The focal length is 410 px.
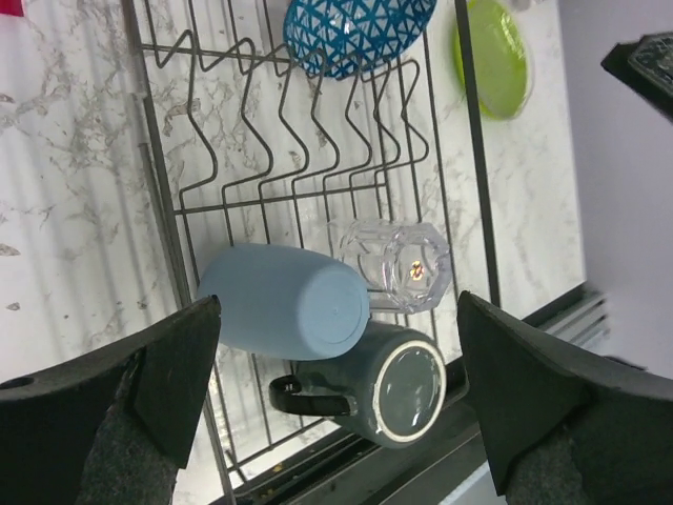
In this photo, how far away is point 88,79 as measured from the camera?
26.6cm

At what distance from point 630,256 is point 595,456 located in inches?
30.73

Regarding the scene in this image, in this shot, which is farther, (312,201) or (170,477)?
(312,201)

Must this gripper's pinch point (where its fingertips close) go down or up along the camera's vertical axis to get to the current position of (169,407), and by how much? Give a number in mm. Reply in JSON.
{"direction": "down", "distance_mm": 21}

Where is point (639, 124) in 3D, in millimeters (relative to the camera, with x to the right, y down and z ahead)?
(474, -206, 650)

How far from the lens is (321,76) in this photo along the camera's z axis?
338 mm

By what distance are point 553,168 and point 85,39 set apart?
0.627m

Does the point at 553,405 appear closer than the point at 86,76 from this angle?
Yes

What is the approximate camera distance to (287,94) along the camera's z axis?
356 millimetres

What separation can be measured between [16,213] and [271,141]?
18.4 cm

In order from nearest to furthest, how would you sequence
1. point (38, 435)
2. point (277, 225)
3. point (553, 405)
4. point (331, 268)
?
point (38, 435) < point (553, 405) < point (331, 268) < point (277, 225)

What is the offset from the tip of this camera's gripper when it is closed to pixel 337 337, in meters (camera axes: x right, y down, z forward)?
(-0.001, 0.027, 0.077)

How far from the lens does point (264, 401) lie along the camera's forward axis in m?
0.343

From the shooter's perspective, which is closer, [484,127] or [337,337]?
[337,337]

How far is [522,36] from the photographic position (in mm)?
586

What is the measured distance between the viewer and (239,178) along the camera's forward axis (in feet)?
1.081

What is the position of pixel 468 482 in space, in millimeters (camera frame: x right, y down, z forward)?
(155, 281, 503)

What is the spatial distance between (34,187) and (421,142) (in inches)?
14.02

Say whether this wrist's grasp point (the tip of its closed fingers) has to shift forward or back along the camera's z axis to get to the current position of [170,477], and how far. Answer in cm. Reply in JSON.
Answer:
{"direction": "back", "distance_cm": 4.3}

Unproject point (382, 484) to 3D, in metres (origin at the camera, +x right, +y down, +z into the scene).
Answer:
(0.041, 0.236, 0.419)

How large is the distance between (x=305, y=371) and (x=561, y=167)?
0.558m

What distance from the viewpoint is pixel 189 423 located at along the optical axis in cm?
11.9

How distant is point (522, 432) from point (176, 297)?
262 millimetres

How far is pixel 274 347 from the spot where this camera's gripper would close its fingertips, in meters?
0.098

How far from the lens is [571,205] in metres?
0.681

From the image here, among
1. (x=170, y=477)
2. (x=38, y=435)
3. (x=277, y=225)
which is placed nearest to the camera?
(x=38, y=435)

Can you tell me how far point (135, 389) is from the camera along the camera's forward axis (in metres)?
0.089
